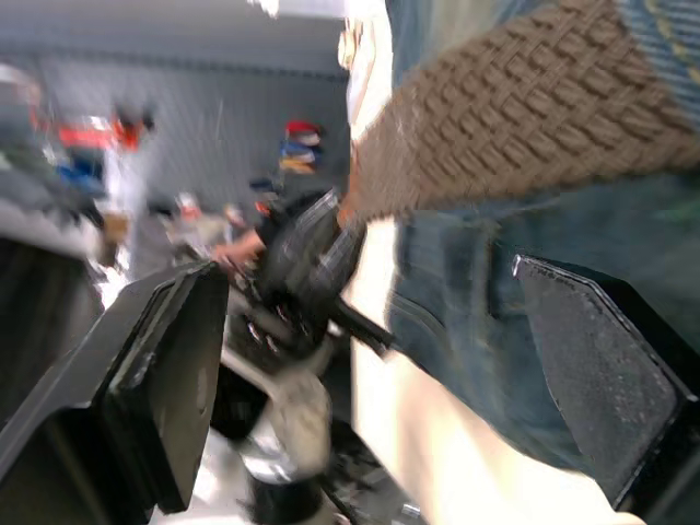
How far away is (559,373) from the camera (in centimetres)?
8.9

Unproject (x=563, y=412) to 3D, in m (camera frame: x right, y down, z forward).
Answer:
(0.044, 0.032, 0.088)

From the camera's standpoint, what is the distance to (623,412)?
66 millimetres

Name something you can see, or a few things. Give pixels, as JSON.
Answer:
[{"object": "belt", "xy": [515, 121]}]

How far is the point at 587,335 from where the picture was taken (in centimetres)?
7.6

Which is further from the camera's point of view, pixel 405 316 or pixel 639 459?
pixel 405 316

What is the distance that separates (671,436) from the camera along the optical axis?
5.8cm

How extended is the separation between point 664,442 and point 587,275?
3.0 centimetres

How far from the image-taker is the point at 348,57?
692 mm

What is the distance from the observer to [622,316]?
0.219 feet

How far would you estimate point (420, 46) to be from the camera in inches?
14.46

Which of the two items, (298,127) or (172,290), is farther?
(298,127)

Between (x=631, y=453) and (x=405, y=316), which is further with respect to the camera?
(x=405, y=316)

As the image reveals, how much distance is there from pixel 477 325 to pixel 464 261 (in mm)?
36

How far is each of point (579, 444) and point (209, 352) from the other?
75mm

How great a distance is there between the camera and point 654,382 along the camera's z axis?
6.0cm

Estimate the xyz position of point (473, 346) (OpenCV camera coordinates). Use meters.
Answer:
(0.068, 0.049, 0.239)

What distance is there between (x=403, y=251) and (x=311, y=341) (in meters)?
0.178
